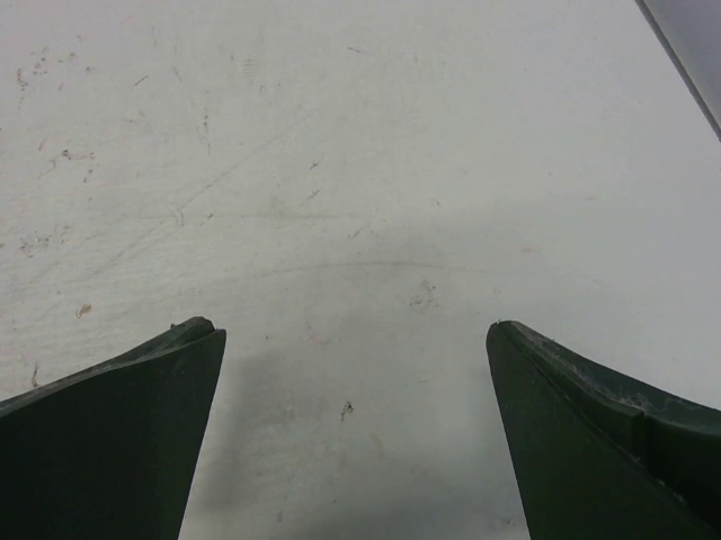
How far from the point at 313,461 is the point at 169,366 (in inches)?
3.18

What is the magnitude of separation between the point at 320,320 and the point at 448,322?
2.03 inches

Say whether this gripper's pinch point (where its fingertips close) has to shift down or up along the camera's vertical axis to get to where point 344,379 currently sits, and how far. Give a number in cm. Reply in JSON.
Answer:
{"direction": "down", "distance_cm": 2.3}

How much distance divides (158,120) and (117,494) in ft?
0.59

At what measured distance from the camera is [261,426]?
175mm

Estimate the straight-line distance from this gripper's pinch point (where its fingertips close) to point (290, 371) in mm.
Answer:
46

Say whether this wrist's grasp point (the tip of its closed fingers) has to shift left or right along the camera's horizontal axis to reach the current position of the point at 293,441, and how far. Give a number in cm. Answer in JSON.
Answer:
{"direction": "left", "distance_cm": 2.2}

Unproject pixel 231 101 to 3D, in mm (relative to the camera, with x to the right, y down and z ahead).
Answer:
(-61, -80, 231)

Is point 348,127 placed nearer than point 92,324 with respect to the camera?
No

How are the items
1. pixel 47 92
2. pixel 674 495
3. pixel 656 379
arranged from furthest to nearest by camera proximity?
pixel 47 92 > pixel 656 379 > pixel 674 495

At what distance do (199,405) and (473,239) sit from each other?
13.4cm

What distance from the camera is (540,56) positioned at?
265mm

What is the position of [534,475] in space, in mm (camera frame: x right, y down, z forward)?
(41, 48, 113)

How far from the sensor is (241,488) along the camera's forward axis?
0.17 meters

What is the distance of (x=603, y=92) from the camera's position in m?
0.26

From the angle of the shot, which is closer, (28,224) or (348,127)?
(28,224)

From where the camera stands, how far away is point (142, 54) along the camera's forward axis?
0.24 m

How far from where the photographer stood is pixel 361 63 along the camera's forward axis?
0.25 m

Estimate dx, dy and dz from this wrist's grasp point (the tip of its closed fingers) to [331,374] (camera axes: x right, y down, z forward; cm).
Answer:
(-0.9, 2.1, 3.5)

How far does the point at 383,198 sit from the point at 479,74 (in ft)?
0.31

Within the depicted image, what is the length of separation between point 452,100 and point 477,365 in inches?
5.28

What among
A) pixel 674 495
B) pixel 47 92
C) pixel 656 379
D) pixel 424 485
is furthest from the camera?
pixel 47 92

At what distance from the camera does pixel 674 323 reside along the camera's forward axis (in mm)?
207

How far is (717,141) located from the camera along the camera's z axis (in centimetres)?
25.3

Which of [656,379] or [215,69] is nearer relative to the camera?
[656,379]

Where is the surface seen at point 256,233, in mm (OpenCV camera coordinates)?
(-44, -15, 205)

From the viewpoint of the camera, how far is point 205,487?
16.5 cm
